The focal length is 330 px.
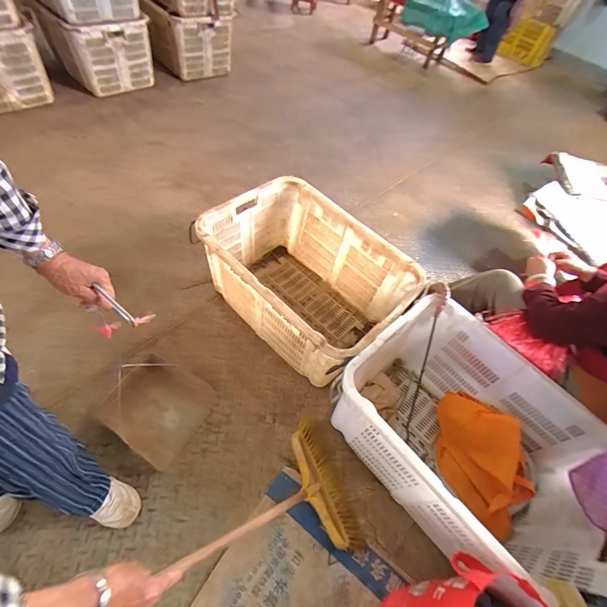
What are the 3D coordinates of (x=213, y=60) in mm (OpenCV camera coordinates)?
(-542, -1461, 1988)

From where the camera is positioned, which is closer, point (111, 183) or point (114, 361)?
point (114, 361)

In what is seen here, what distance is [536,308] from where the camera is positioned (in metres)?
0.89

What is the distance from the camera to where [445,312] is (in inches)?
39.43

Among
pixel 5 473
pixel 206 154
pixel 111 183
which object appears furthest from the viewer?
pixel 206 154

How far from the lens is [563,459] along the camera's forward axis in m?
0.93

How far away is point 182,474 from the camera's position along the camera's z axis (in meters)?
0.94

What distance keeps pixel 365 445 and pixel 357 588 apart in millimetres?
344

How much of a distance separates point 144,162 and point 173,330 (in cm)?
93.9

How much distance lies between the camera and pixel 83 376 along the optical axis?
104.3cm

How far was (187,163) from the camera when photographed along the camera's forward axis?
1.68m

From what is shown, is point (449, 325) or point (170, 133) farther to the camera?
point (170, 133)

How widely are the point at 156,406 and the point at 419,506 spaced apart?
0.80 meters

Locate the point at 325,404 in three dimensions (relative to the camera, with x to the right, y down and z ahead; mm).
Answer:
(73, 336, 1101)

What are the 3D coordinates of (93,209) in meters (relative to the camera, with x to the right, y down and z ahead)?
(-0.924, -0.416, 1.456)

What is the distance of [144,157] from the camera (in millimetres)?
1622

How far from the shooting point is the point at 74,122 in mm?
1517

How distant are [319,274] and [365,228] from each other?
341mm

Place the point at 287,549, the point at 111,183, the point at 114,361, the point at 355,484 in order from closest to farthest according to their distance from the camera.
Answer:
the point at 287,549
the point at 355,484
the point at 114,361
the point at 111,183

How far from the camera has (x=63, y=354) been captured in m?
1.06

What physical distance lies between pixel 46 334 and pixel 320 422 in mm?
929

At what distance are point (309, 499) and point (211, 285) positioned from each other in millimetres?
816

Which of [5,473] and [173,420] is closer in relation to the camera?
[5,473]
